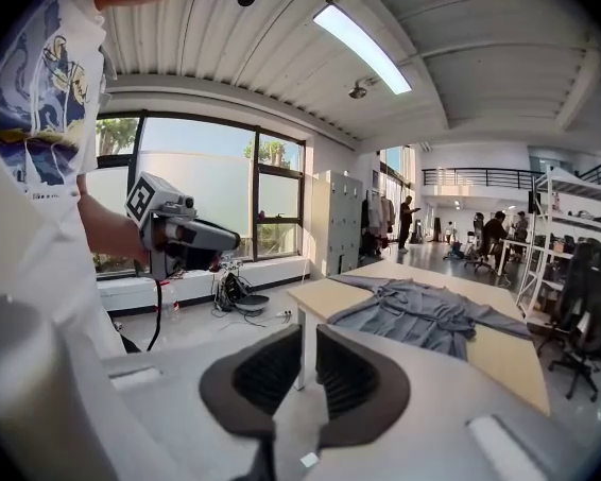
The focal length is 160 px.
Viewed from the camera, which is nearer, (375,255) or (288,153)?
(288,153)

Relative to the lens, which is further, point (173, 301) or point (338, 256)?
point (338, 256)

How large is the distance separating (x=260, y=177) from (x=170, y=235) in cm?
249.8

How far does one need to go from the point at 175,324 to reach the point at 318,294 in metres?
1.685

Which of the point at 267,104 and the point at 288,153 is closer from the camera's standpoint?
the point at 267,104

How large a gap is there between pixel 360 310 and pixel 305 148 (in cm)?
297.3

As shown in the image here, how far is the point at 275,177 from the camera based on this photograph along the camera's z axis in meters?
2.593

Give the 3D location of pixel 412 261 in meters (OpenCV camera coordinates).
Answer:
(2.472, 0.459, 3.067)

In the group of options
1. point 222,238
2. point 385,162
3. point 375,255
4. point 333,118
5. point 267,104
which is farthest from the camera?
point 385,162

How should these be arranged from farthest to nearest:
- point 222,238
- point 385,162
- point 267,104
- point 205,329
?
1. point 385,162
2. point 267,104
3. point 205,329
4. point 222,238

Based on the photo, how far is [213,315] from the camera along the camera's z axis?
1.604m

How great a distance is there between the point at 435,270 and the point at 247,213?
356.0cm

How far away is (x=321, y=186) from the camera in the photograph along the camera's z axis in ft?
8.200

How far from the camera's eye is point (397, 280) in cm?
79.8

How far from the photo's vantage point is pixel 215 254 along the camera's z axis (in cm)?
23.3

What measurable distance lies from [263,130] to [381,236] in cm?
338.3

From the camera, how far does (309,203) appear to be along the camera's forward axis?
9.044ft

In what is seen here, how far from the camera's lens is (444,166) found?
4378mm

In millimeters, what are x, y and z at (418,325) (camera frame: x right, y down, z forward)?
(397, 285, 420)

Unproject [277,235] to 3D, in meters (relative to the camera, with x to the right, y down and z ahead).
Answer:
(-0.401, -0.094, 2.797)

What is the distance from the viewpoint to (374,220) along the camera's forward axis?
336.6 cm

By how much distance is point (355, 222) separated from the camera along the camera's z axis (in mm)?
2805

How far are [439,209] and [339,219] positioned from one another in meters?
5.035
